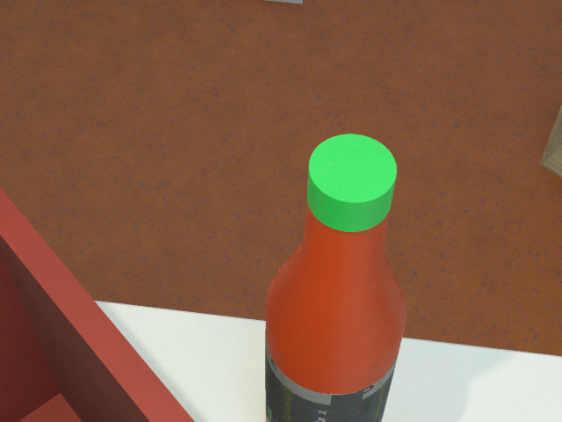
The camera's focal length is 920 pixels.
> Depth of the surface at (255, 416) from the viewer?
0.506 meters
> Is the surface at (453, 305) less than 1.1 meters away from where the picture was taken? True or false?
false
> Guess how far the bottle seen at (337, 294) is from the lens.
0.349 meters
> distance from camera to the surface at (336, 397)?
0.392 meters
